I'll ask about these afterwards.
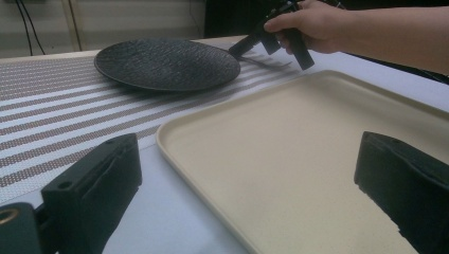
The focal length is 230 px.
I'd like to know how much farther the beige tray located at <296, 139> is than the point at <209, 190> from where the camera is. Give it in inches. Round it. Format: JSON {"value_in": 3}
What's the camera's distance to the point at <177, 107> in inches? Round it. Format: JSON {"value_in": 11}
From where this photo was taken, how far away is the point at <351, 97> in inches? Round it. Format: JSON {"value_in": 14}
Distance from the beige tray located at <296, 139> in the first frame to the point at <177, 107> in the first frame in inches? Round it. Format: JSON {"value_in": 6}
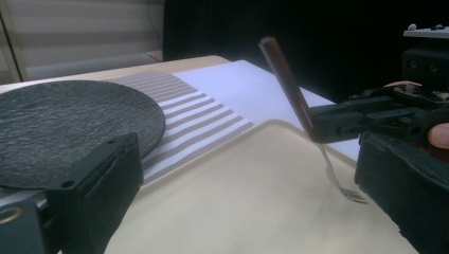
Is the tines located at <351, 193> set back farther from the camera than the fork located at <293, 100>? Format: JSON {"value": true}
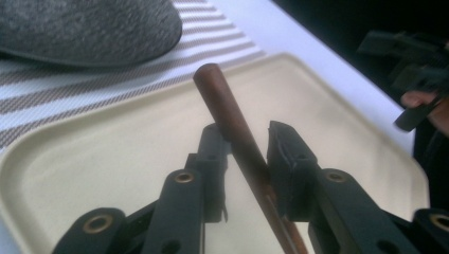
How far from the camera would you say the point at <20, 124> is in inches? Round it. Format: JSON {"value_in": 5}
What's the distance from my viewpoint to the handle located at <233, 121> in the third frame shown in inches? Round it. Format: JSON {"value_in": 3}
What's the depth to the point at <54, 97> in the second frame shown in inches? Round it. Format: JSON {"value_in": 12}
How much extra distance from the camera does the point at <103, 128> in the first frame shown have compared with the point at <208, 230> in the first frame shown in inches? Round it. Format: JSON {"value_in": 3}
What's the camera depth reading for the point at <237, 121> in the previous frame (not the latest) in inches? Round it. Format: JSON {"value_in": 15}
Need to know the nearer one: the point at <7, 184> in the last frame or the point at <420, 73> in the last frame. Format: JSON {"value": "point at <7, 184> in the last frame"}
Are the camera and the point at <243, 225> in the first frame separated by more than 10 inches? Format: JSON {"value": false}
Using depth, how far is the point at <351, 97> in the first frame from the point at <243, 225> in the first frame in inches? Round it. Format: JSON {"value_in": 12}
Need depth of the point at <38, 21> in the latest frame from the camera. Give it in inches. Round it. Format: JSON {"value_in": 7}
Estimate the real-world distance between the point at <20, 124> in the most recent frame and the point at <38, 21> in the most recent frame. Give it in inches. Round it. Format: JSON {"value_in": 4}
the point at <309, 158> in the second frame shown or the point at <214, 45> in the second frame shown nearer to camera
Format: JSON {"value": "point at <309, 158> in the second frame shown"}
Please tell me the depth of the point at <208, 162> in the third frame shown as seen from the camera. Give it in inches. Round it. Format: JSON {"value_in": 3}
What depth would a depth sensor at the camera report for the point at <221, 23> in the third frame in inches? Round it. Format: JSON {"value_in": 14}
